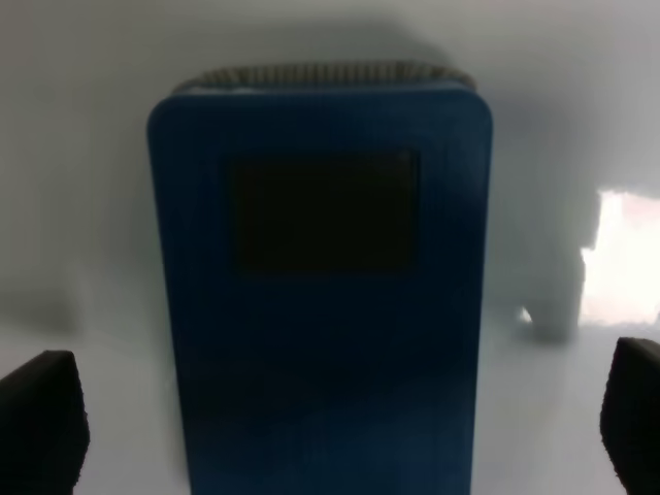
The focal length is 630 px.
Input: At what distance from the camera does point x=269, y=105 appear in cm? Number only.
Output: 9
Input: Which one's further back, point x=521, y=126 or point x=160, y=106?
Output: point x=521, y=126
Input: From the camera, how far is point x=268, y=352 in cm? Number only.
Output: 10
Input: Along the viewing direction, how far away is point x=441, y=68 in cm? Number only.
Output: 11
Input: Can you tell how far point x=205, y=229 is from the camera in cm? Number only.
Output: 10
Input: depth from camera for point x=189, y=17
(Unit: cm) Number only.
Output: 11
